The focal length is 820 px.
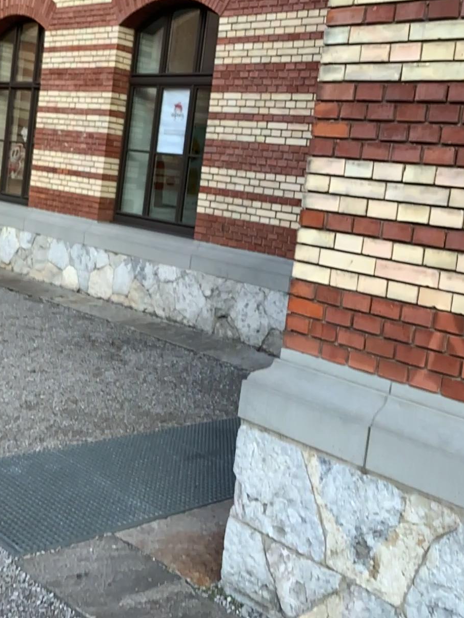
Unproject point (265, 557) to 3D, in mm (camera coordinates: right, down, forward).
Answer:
(128, 957, 3278)

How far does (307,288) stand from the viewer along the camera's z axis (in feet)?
10.5

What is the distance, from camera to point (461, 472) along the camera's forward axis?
2711 millimetres

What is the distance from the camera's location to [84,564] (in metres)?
3.43

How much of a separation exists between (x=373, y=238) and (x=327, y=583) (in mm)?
1264

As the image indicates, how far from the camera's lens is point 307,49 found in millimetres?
3215

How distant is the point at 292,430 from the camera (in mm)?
3160

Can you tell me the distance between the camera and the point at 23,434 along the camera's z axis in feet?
15.8

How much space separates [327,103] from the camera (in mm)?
3139

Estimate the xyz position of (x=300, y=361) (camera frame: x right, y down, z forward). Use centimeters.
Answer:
(26, 20, 323)

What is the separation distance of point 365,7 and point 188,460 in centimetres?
279

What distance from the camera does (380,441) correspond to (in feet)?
9.54

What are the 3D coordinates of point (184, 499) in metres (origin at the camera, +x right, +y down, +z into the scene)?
(-0.24, 0.95, 4.22)

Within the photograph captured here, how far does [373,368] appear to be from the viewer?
9.94ft
